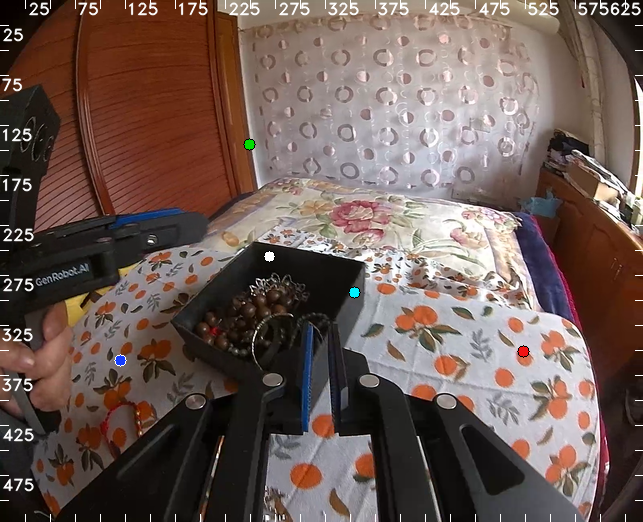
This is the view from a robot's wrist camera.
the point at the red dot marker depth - 17.5 cm.
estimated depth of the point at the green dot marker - 199.5 cm.
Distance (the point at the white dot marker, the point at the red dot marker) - 28.7 cm.
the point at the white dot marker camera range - 25.9 cm.
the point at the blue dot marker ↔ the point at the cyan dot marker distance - 27.2 cm.
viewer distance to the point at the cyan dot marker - 19.5 cm.
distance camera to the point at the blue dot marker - 20.3 cm.
